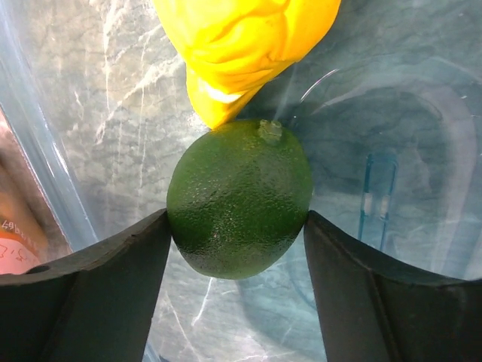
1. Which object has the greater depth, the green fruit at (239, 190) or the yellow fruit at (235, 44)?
Comparing how far the green fruit at (239, 190) and the yellow fruit at (235, 44) are from the camera, the farther is the green fruit.
